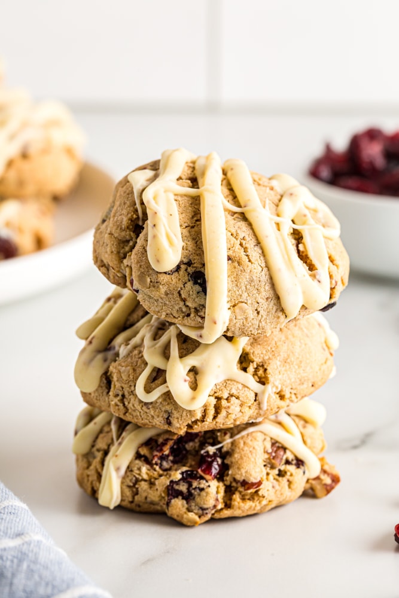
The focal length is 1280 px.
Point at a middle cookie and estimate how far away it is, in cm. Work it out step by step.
Pixel: (195, 369)
Endpoints: (76, 366), (331, 373)
Apparent span = √((331 − 76)² + (373 − 366)²) = 255 px
True span ≈ 7.0 cm
Depth = focal length × true span / apparent span = 1280 × 7.0 / 255 = 35.1 cm
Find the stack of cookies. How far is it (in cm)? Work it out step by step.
Pixel: (208, 343)
Endpoints: (187, 522), (229, 161)
Apparent span = √((229 − 187)² + (522 − 161)²) = 363 px
True span ≈ 10.0 cm
Depth = focal length × true span / apparent span = 1280 × 10.0 / 363 = 35.3 cm
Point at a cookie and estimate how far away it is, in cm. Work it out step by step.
Pixel: (204, 465)
Endpoints: (76, 467), (331, 465)
Apparent span = √((331 − 76)² + (467 − 465)²) = 255 px
True span ≈ 7.2 cm
Depth = focal length × true span / apparent span = 1280 × 7.2 / 255 = 36.1 cm
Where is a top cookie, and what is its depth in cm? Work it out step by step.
Pixel: (221, 246)
Endpoints: (100, 222), (348, 272)
Apparent span = √((348 − 100)² + (272 − 222)²) = 253 px
True span ≈ 6.7 cm
Depth = focal length × true span / apparent span = 1280 × 6.7 / 253 = 33.9 cm
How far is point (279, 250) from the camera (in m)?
0.34
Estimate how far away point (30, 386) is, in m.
0.45
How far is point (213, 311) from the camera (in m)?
0.33
